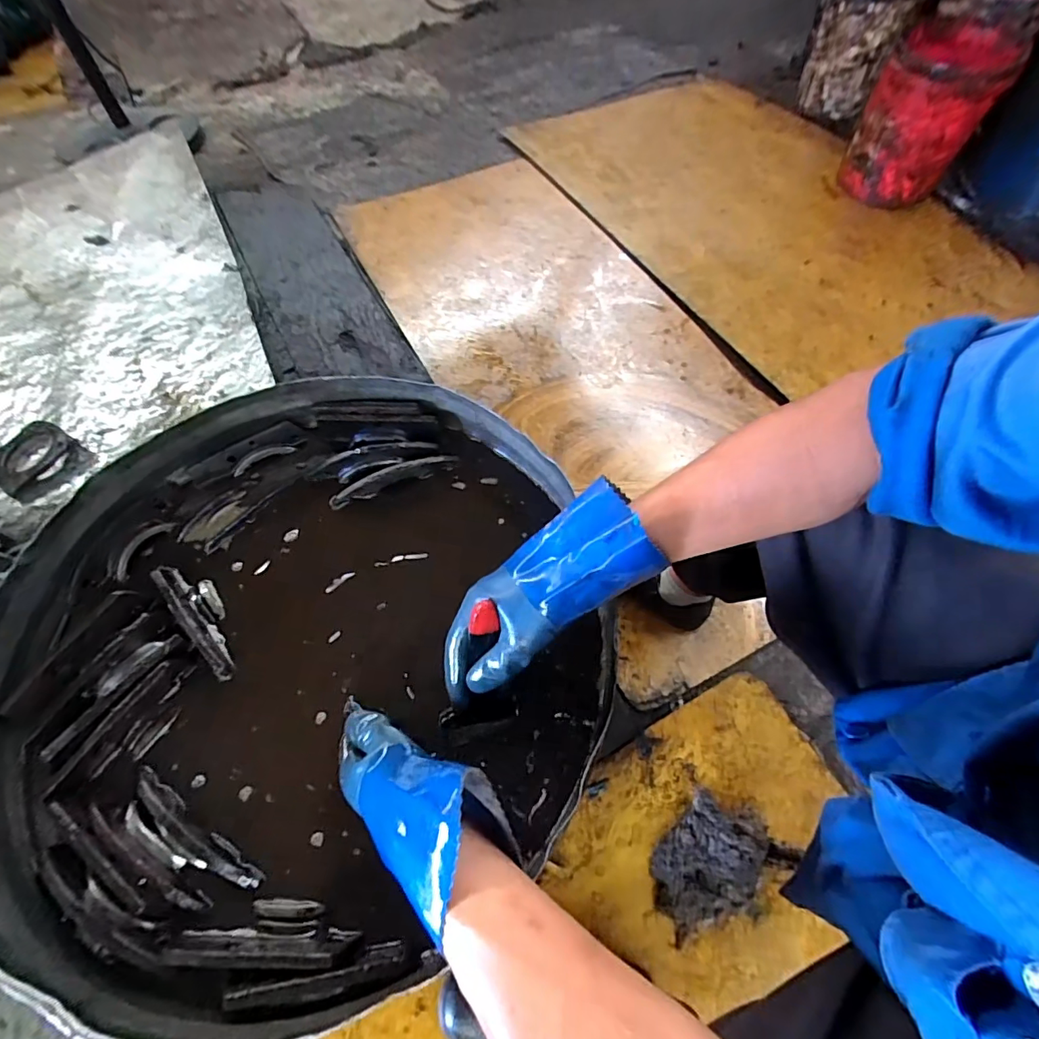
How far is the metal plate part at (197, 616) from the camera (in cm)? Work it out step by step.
Opposite edges: (165, 566), (228, 680)
Physical size ≈ 13.4 cm
Size in the image = √((228 − 165)² + (680 − 566)²) = 130 px
Focal length ≈ 490 px
Depth = focal length × physical size / size in the image = 490 × 13.4 / 130 = 50.5 cm
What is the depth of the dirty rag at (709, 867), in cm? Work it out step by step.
Opposite edges: (696, 789), (695, 933)
Physical size ≈ 20.3 cm
Size in the image = √((696 − 695)² + (933 − 789)²) = 144 px
Depth = focal length × physical size / size in the image = 490 × 20.3 / 144 = 69.1 cm
